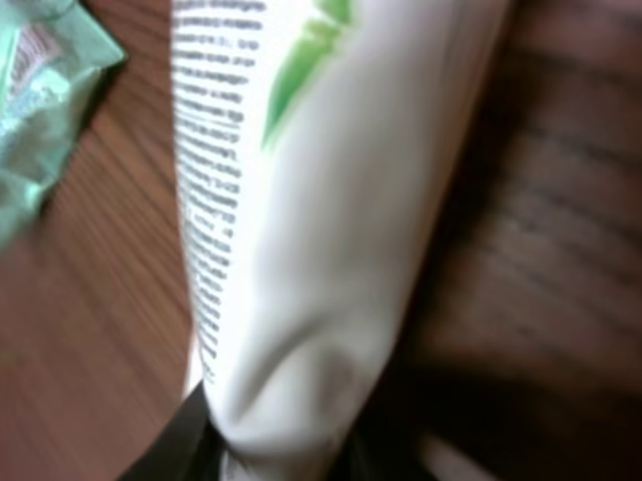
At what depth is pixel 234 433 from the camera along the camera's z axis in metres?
0.071

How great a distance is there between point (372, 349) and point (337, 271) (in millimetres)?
18

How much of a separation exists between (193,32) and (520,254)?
68mm

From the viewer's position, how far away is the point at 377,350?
0.261ft

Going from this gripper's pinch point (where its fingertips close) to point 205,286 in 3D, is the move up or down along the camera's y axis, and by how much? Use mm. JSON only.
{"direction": "up", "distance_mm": 27}

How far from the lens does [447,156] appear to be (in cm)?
7.3

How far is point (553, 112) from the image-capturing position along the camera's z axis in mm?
78

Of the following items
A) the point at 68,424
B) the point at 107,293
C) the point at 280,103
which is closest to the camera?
the point at 280,103

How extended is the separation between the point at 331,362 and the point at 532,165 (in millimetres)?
50

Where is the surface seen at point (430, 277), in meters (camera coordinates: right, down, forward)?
(0.022, 0.008, 0.093)

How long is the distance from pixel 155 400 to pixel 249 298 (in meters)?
0.111

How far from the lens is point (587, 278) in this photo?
0.078 metres

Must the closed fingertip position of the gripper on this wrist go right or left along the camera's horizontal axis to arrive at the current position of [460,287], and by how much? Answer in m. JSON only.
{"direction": "right", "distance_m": 0.038}

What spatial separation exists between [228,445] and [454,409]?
4.8 centimetres

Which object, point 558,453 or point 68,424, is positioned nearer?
point 558,453

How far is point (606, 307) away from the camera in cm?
7.7

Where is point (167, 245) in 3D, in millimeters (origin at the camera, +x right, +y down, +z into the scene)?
(-51, 2, 139)

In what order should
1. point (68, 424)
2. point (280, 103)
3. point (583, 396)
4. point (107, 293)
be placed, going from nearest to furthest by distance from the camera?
1. point (280, 103)
2. point (583, 396)
3. point (107, 293)
4. point (68, 424)

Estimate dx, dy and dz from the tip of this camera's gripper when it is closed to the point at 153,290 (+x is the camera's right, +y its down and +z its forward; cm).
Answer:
(-4.9, -1.7, 5.2)

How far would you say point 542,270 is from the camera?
3.23 inches

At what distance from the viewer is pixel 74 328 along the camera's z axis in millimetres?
183

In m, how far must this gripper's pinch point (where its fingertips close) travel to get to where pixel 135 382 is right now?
0.091

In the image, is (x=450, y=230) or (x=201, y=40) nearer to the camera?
(x=201, y=40)

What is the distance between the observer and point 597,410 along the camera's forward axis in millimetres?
80

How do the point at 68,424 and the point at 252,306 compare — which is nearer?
the point at 252,306

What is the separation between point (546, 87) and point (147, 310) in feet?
0.439

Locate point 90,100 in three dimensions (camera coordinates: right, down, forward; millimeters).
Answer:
(-85, -52, 151)
